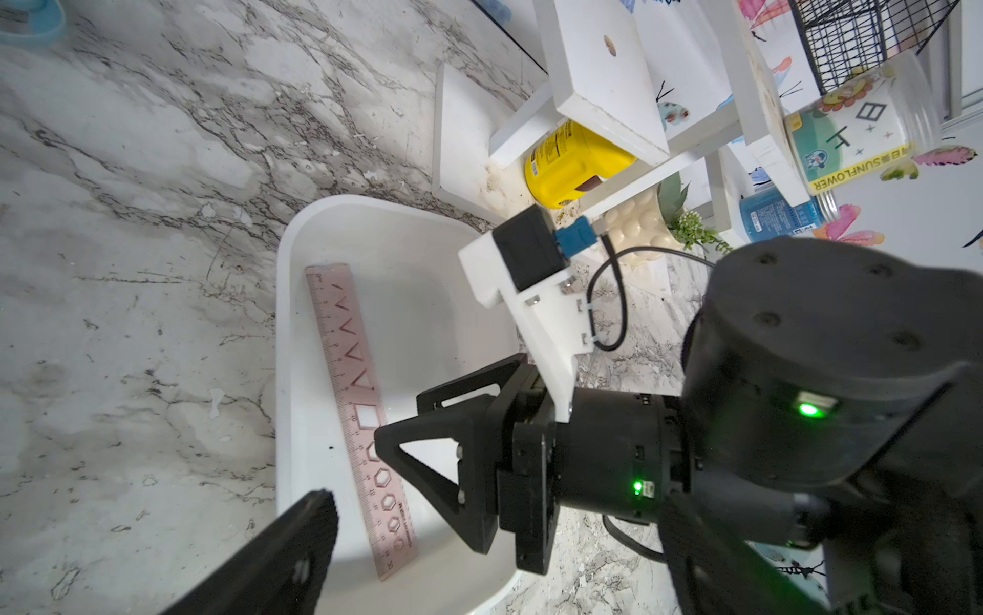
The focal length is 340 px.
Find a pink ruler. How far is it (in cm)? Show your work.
Location: (329, 278)
Endpoints: (342, 424), (384, 414)
Size in pixels = sqrt((384 - 342)**2 + (424 - 414)**2) = 43 px
Real size ~ 2.9 cm
Depth = focal length * real size / size in pixels = 340 * 2.9 / 43 = 22.9 cm
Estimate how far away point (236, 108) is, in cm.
24.5
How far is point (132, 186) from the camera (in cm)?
20.1
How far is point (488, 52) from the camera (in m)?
0.448
